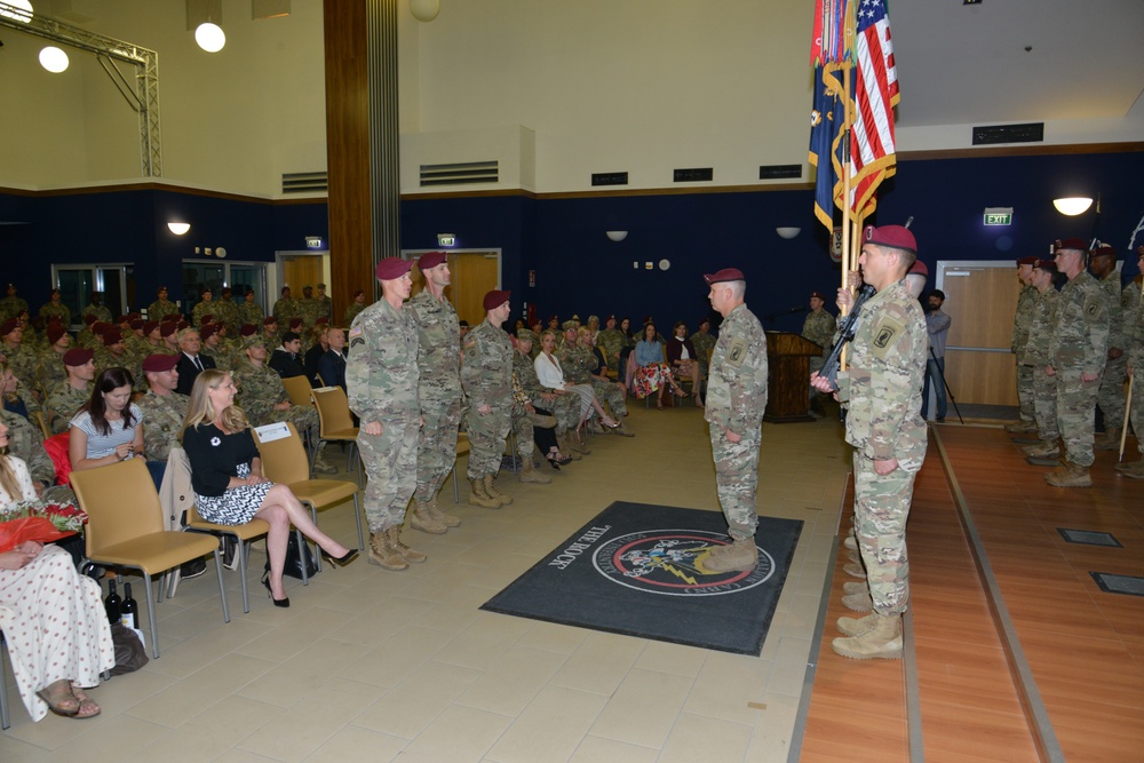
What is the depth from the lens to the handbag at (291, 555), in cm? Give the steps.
Edge pixels: (263, 567), (318, 567)
Real span parallel to the image plane: about 32.9 cm
Span in pixels = 318 - 263 = 55 px
Focal length: about 740 px
Distance from the camera = focal length * real span / span in pixels = 740 * 32.9 / 55 = 442.7 cm
